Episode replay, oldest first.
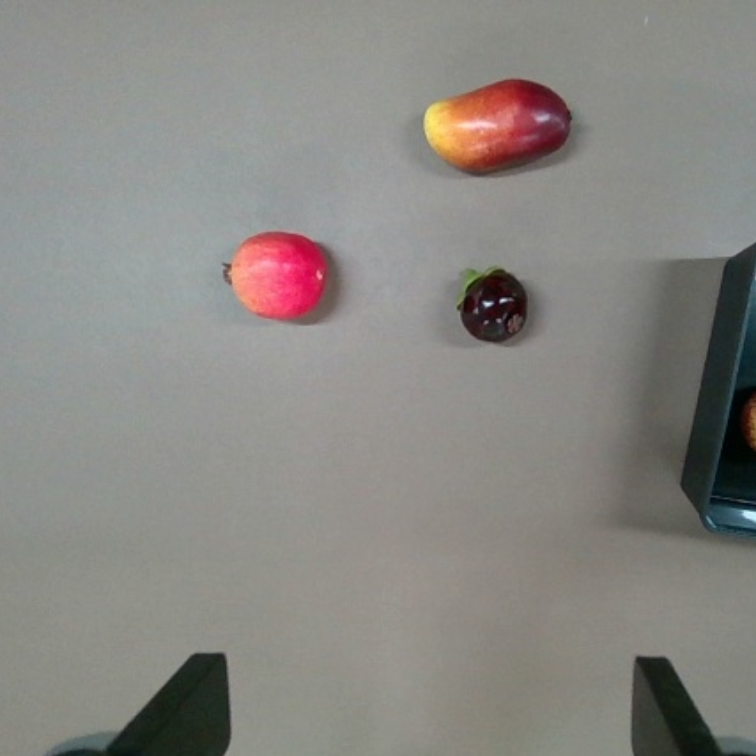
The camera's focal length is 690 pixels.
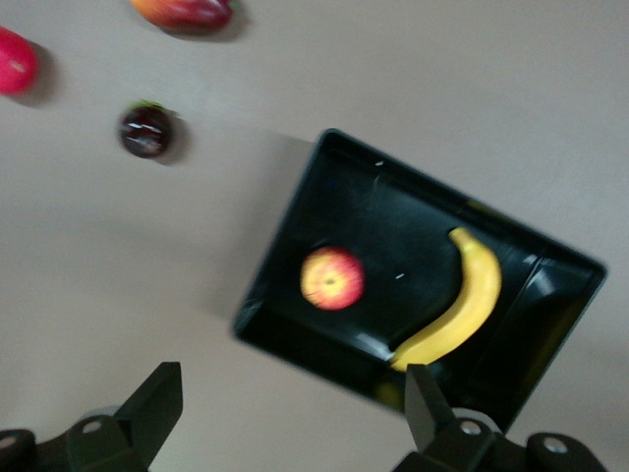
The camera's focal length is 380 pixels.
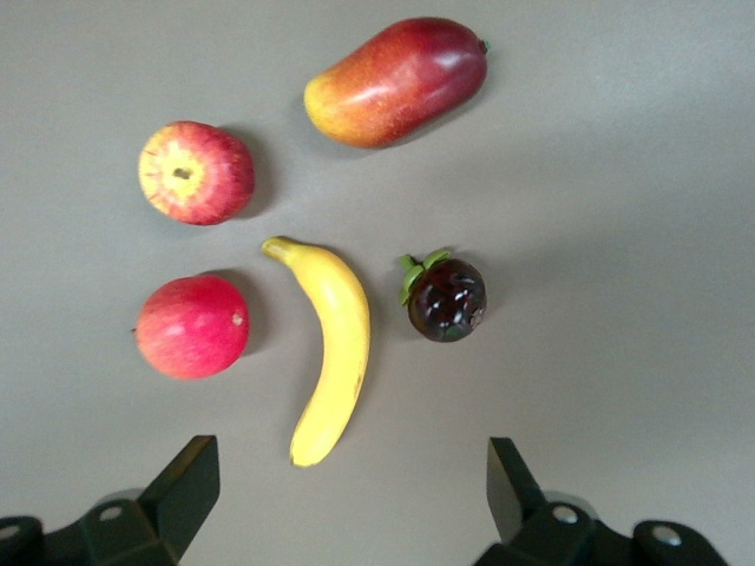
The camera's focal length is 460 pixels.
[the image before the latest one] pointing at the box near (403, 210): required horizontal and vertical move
0.116 meters right / 0.071 meters up.

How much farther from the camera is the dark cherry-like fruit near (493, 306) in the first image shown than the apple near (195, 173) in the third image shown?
0.286 meters.

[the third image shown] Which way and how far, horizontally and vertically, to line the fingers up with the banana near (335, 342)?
0.024 meters left / 0.006 meters up.

